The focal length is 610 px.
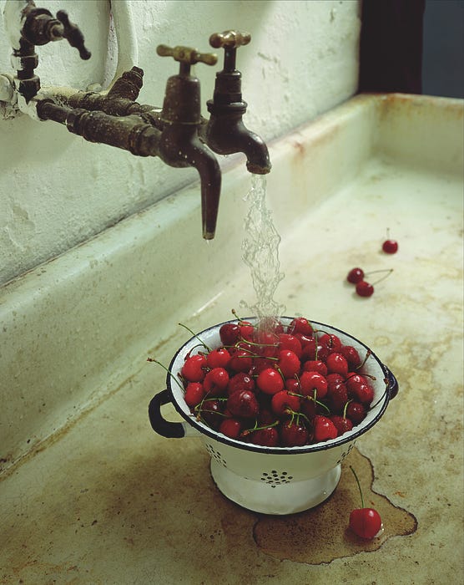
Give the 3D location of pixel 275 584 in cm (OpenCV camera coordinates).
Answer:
(5, 34, 70)

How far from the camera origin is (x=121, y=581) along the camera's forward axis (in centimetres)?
71

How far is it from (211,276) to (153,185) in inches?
8.5

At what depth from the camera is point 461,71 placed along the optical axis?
1.73 meters

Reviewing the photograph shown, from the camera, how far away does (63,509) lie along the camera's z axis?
79cm

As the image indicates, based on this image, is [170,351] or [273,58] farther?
[273,58]

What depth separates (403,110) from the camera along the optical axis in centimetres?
166

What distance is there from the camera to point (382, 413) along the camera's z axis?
0.71 m

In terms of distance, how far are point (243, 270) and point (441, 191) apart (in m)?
0.63

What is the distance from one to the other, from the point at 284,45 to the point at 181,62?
2.80 ft

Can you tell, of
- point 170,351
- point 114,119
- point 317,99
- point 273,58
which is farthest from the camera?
point 317,99

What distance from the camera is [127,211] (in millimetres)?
1045

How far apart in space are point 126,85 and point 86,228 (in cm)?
26

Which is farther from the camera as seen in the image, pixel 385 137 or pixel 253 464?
pixel 385 137

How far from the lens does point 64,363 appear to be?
2.98ft

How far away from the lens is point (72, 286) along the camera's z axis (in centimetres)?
88

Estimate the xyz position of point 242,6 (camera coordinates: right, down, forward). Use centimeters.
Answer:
(2, -55, 116)

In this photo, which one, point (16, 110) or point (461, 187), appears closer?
point (16, 110)

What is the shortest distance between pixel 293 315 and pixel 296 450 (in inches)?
19.8

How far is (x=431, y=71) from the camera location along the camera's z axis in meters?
1.79

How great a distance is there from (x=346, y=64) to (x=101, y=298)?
109cm

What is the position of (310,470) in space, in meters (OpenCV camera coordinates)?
(0.09, 0.21, 0.71)

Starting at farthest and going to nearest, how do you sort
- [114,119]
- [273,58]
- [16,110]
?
[273,58]
[16,110]
[114,119]
